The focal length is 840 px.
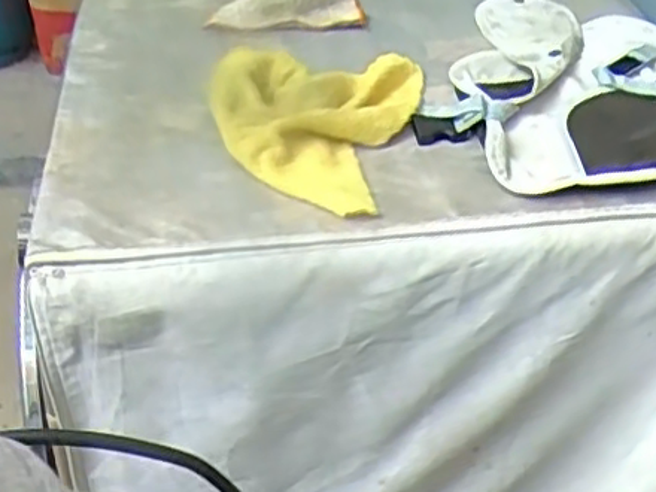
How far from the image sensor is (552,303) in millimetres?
624

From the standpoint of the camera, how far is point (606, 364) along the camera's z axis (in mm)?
676

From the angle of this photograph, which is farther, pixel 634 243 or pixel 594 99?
pixel 594 99

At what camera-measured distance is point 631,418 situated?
72.2 cm

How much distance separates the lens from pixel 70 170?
646 mm

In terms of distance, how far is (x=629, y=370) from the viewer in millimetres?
686

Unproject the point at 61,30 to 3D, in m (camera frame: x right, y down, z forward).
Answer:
(-0.662, -0.537, 2.111)

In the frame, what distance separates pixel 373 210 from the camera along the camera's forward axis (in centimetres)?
62.0

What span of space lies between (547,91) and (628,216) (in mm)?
162

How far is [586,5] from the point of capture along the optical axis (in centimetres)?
92.6

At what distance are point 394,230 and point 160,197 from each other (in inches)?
7.06

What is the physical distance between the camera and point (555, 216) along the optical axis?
1.974 ft

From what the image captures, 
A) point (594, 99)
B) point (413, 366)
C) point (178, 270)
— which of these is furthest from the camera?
point (594, 99)

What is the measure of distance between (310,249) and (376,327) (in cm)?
7.5

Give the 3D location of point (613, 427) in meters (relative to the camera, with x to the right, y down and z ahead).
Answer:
(0.252, 0.160, 0.729)

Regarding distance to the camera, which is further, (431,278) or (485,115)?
(485,115)

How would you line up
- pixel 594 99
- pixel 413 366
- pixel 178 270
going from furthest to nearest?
pixel 594 99
pixel 413 366
pixel 178 270

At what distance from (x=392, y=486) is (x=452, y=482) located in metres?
0.061

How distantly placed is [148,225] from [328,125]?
0.154 m

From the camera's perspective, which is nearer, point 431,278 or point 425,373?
point 431,278

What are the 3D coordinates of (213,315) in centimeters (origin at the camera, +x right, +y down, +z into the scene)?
(-7.9, 4.8, 58.0)

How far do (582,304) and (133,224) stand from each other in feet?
1.107

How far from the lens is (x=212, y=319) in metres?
0.580
